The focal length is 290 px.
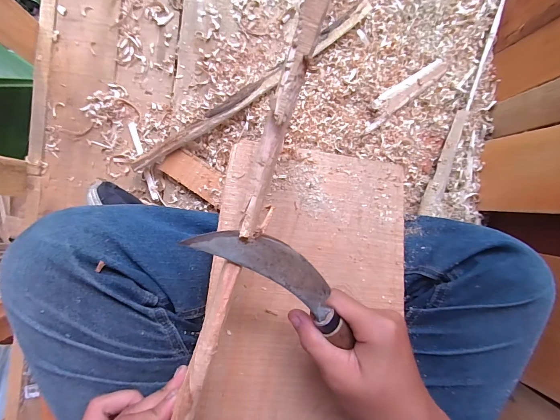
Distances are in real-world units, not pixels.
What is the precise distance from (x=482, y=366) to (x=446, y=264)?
107mm

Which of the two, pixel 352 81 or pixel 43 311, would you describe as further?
pixel 352 81

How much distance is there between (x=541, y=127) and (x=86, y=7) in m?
0.665

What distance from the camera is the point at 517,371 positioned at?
307 millimetres

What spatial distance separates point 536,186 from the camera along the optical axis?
0.396 metres

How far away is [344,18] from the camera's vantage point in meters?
0.452

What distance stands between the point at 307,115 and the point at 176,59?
0.708 feet

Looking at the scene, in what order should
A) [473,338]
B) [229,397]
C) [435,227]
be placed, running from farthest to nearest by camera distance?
[435,227]
[473,338]
[229,397]

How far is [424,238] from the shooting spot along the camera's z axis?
338 mm

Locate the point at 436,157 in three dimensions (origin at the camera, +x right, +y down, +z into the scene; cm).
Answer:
(25.6, -8.6, 47.8)

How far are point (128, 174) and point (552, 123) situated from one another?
0.601 m

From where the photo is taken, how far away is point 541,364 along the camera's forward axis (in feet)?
1.155

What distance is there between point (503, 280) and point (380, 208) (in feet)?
0.451

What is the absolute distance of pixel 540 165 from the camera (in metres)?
0.393

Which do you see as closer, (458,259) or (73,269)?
(73,269)

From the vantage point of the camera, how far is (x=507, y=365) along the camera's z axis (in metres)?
0.299

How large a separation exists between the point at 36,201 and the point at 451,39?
0.701 metres

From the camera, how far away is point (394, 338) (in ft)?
0.653

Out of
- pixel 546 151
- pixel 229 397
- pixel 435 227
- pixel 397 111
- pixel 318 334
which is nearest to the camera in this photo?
pixel 318 334

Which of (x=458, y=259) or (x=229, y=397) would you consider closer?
(x=229, y=397)

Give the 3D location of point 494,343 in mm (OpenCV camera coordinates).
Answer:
(214, 133, 290)

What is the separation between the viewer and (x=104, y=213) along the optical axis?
26.4 cm

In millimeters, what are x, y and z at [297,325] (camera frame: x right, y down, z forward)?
(13, 85, 215)
